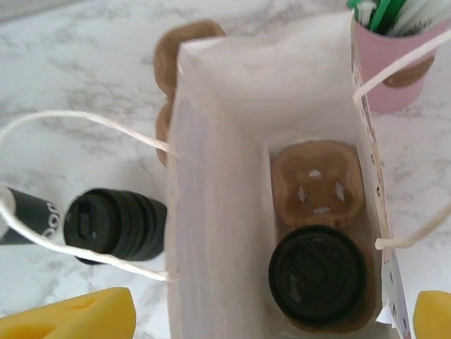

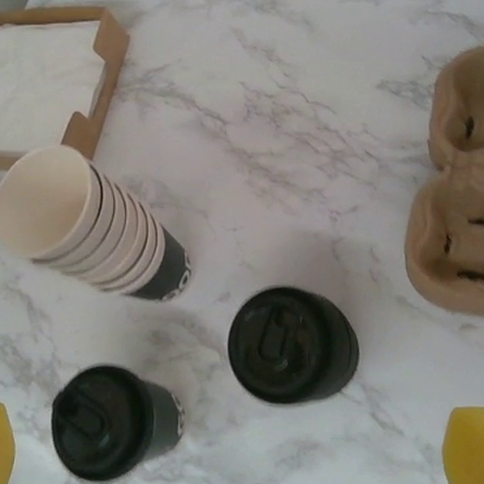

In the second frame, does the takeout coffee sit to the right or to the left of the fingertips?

Left

